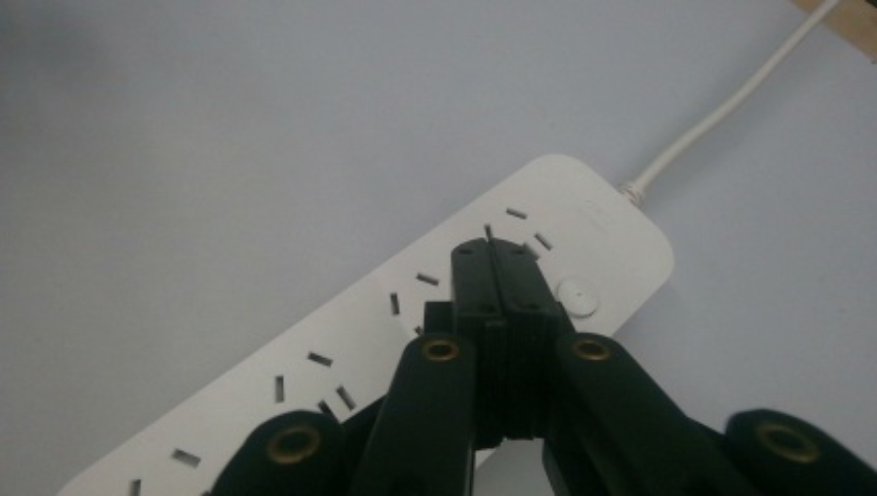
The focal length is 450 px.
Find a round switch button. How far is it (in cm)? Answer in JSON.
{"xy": [580, 300], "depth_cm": 14.9}
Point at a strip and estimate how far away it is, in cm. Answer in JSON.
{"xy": [342, 331], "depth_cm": 14.0}
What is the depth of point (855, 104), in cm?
25.0
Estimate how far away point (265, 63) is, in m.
0.23
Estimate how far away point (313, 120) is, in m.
0.22
